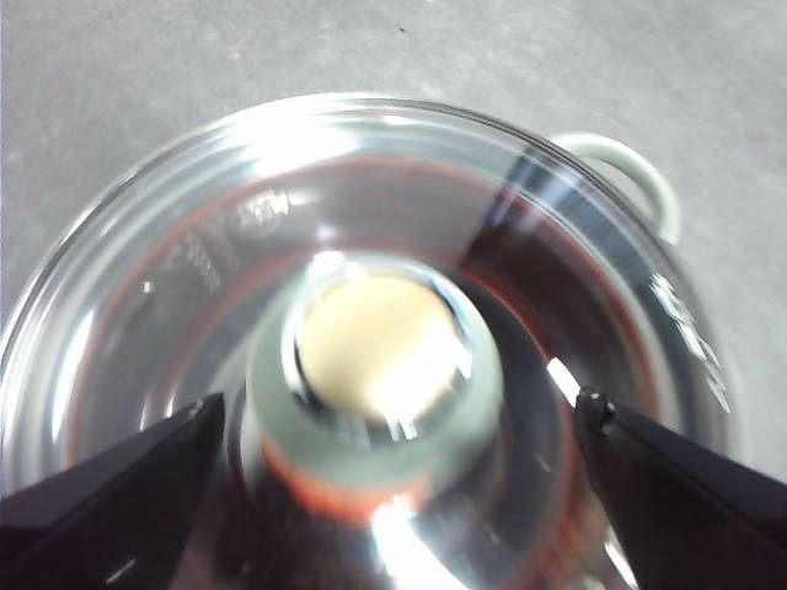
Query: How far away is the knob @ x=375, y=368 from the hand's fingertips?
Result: The gap is 1.2cm.
